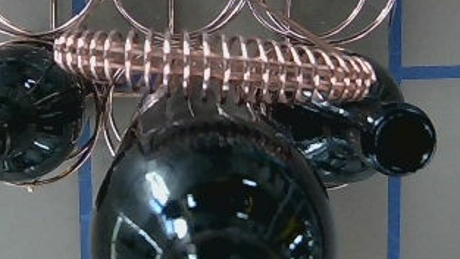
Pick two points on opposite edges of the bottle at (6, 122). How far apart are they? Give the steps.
Physical span ≈ 7.3 cm
Edges: (1, 180), (15, 41)
Span in the image = sqrt((15 - 1)^2 + (180 - 41)^2) = 140 px
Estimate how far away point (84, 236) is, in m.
0.52
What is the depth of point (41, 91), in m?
0.34
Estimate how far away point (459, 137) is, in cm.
52.5
